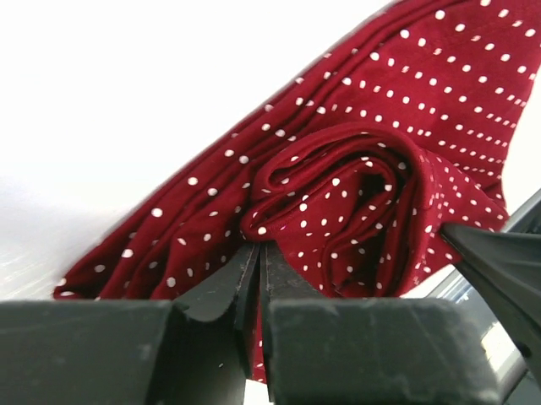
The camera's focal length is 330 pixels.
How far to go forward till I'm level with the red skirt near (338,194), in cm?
2.0 cm.
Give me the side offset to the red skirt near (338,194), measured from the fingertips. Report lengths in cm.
Right: 3.6 cm.
